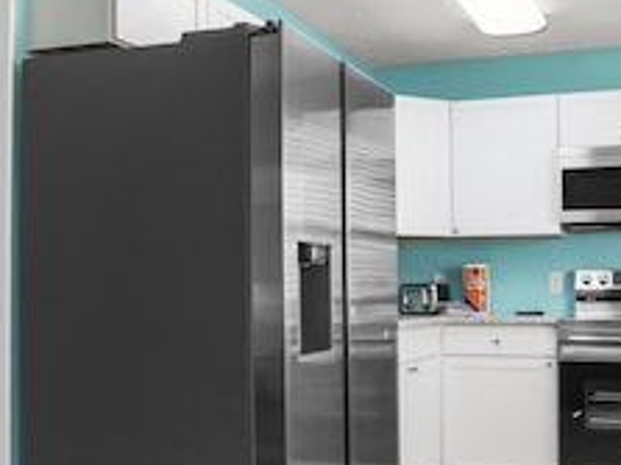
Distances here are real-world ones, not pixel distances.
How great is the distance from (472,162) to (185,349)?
8.85 feet

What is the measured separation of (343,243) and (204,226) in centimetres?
52

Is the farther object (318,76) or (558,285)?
(558,285)

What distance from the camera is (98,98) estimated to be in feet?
8.04

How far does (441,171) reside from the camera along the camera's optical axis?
4.53 meters

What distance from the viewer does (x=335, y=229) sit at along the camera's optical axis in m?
2.54

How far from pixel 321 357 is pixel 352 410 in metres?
0.27

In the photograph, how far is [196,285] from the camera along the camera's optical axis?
2.25 metres

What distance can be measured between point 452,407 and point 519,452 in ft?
1.41

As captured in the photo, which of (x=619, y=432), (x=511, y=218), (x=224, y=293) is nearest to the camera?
(x=224, y=293)

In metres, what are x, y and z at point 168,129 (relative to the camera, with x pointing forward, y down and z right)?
(2.33, -0.28, -0.37)

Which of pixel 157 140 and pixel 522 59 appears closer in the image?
pixel 157 140

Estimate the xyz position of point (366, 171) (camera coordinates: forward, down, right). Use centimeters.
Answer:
(279, -21, 21)

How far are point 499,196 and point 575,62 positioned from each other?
98 cm

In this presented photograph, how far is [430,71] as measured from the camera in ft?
16.6

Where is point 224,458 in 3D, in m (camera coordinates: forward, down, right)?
(2.16, 0.61, -0.22)

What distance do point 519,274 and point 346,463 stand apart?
2442 mm

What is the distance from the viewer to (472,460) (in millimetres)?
4078

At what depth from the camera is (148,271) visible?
2.32m

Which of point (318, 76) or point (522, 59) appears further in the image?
point (522, 59)

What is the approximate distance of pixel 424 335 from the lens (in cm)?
401

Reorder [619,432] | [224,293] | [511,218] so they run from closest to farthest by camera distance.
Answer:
[224,293]
[619,432]
[511,218]

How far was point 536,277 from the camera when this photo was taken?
15.0 ft
